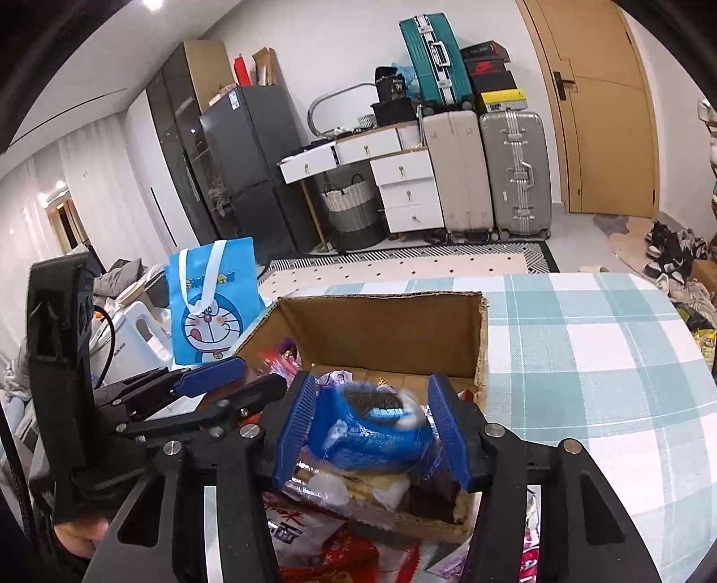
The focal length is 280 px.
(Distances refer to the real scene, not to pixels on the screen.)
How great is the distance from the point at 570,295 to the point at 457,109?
4.683ft

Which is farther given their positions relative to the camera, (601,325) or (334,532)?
(601,325)

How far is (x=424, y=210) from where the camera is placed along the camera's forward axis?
5.274ft

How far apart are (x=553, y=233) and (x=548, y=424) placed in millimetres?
1681

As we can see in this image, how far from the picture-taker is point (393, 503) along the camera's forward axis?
0.318 feet

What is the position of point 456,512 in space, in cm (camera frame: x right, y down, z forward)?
(3.4, 8.1, 8.4)

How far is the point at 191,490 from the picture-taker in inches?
2.10

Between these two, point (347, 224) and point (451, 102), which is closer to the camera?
point (451, 102)

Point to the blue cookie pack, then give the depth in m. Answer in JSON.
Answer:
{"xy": [368, 431], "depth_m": 0.120}

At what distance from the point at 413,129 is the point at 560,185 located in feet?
4.014

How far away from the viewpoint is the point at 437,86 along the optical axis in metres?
1.120

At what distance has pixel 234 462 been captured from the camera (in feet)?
0.194

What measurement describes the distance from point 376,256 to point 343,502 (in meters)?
1.706

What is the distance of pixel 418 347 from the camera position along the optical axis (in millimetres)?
240

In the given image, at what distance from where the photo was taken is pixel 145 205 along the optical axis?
7.835 ft

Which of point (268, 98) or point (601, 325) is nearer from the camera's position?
point (601, 325)

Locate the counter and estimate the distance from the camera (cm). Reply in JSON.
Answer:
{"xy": [583, 341], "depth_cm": 24.4}

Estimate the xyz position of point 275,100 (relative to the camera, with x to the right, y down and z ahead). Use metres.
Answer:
(-0.778, -1.710, 1.650)

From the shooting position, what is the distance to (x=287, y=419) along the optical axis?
83 millimetres
